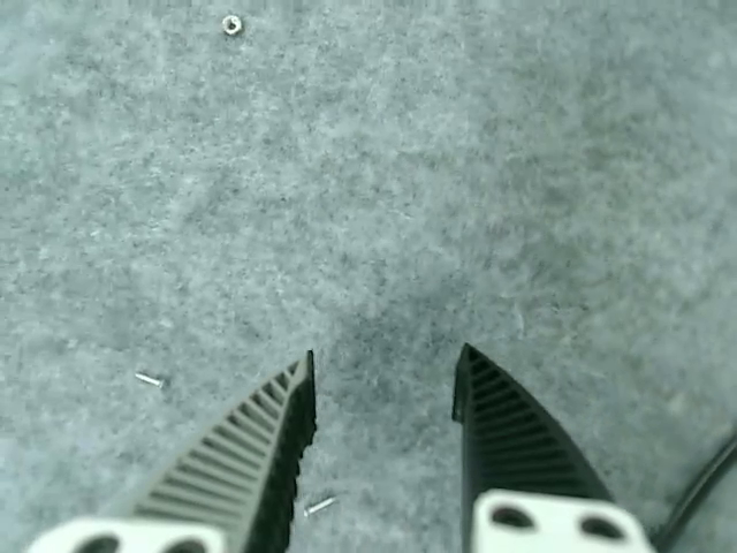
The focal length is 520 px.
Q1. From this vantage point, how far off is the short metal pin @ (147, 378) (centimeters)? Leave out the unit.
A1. 15.1

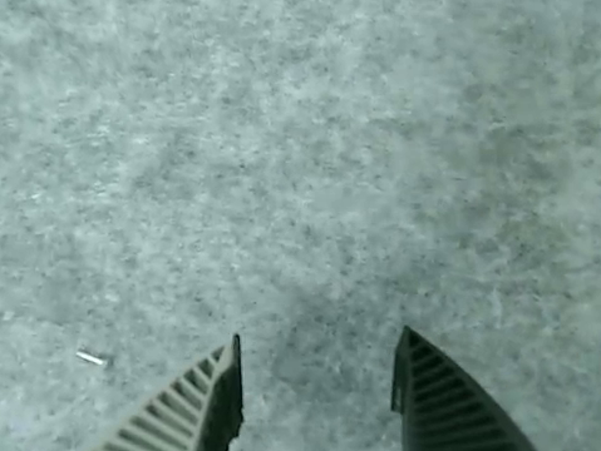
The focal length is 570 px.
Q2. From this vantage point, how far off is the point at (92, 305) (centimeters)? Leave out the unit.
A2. 15.0

